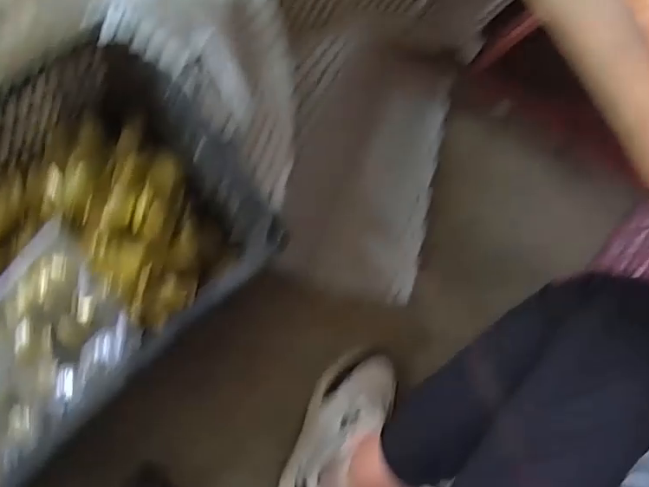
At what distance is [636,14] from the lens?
344 millimetres

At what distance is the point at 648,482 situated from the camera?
234 millimetres

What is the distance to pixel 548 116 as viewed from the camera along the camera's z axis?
2.936 ft

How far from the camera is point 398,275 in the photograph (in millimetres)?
753

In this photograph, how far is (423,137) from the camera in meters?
0.81

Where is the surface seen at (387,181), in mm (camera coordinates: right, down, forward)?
(90, -92, 783)

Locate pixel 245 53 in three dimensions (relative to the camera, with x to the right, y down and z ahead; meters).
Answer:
(-0.110, -0.238, 0.649)

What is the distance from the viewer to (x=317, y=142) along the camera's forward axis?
774 mm

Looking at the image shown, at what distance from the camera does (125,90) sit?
0.63m

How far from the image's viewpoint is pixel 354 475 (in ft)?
1.74

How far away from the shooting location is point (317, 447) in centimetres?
60.2
